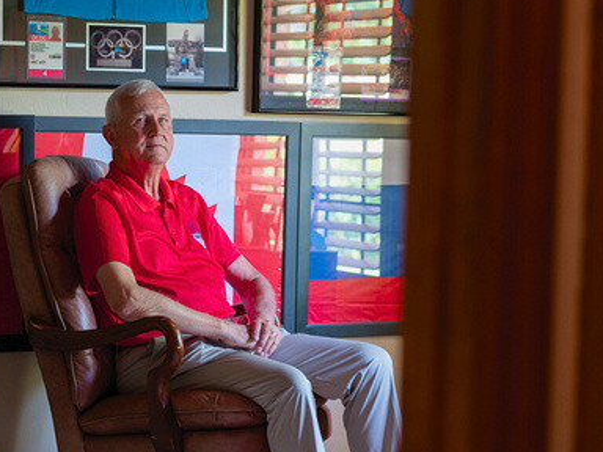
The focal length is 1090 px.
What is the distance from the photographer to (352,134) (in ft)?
13.1

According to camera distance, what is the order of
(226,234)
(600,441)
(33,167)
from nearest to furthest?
(600,441), (33,167), (226,234)

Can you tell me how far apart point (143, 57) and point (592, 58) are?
2938 mm

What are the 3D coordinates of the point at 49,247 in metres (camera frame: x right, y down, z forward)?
(-0.71, 0.06, 3.07)

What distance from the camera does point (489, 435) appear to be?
2.59 feet

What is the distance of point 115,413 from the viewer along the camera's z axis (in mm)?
2912

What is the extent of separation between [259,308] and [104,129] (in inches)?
28.7

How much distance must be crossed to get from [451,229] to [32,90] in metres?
2.84

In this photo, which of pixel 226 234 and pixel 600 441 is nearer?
pixel 600 441

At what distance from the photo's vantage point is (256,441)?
2.93m

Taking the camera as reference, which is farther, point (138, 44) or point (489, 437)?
point (138, 44)

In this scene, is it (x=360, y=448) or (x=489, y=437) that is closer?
(x=489, y=437)

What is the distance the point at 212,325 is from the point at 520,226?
240 centimetres

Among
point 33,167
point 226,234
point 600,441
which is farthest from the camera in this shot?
point 226,234

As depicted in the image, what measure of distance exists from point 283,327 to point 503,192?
10.2ft

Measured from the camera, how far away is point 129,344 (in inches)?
121

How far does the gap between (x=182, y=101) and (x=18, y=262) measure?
915mm

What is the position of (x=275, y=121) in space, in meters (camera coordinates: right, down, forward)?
(-0.09, -0.37, 3.85)

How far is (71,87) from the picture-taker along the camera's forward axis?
3492mm

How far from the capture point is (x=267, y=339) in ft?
10.7

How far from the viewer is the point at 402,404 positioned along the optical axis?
867 millimetres

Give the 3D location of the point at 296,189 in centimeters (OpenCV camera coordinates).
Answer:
(-2, -13, 389)

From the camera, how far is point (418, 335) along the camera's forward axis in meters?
0.83
